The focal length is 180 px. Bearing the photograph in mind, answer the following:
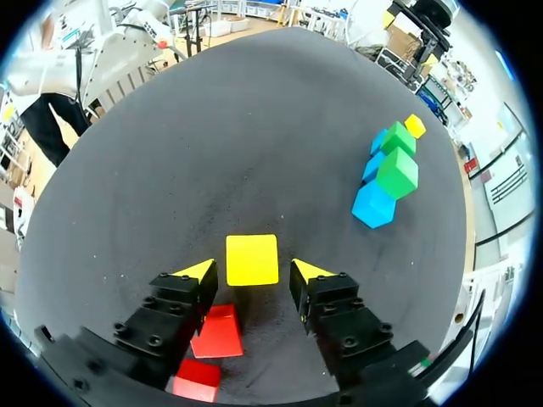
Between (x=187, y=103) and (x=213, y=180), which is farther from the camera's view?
(x=187, y=103)

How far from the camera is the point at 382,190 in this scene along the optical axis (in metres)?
0.130

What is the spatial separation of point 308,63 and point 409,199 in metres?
0.291

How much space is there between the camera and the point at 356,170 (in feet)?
0.568

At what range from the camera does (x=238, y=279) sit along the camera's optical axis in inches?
3.70

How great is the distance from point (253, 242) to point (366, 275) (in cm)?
11.6

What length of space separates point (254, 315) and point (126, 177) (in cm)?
16.4

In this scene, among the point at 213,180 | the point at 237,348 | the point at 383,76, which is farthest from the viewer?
the point at 383,76

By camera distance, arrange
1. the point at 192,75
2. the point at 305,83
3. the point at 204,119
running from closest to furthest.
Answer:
1. the point at 204,119
2. the point at 192,75
3. the point at 305,83

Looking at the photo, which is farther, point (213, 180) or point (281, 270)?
point (213, 180)

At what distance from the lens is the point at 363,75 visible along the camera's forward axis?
294 millimetres

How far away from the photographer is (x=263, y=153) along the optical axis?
164 millimetres

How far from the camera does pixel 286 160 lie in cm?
16.4

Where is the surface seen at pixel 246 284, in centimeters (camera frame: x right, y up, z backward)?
(-0.7, -5.0, -9.4)

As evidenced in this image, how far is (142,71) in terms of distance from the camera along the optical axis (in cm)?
35.8

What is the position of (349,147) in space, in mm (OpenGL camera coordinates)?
(104, 57, -184)

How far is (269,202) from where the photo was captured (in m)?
0.147

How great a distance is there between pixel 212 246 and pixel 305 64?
329 millimetres

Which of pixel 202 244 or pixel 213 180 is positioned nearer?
pixel 202 244

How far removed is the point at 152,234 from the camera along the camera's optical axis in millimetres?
123

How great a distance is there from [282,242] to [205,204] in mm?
68

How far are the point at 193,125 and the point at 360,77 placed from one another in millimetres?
363

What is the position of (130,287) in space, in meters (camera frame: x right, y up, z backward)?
(-0.104, -0.073, -0.103)
